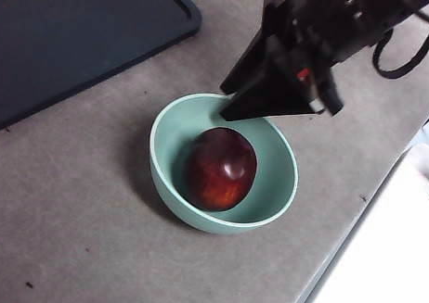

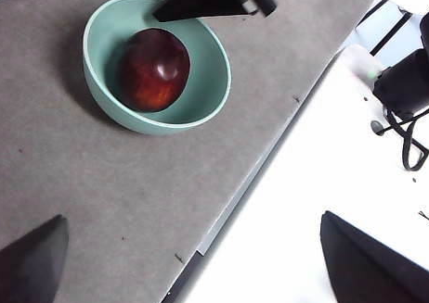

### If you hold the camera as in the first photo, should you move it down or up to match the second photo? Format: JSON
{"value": "down"}

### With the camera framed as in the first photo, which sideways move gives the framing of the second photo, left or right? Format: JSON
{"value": "right"}

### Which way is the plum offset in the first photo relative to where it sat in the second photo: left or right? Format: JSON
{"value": "right"}

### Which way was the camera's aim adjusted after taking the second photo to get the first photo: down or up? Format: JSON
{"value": "up"}

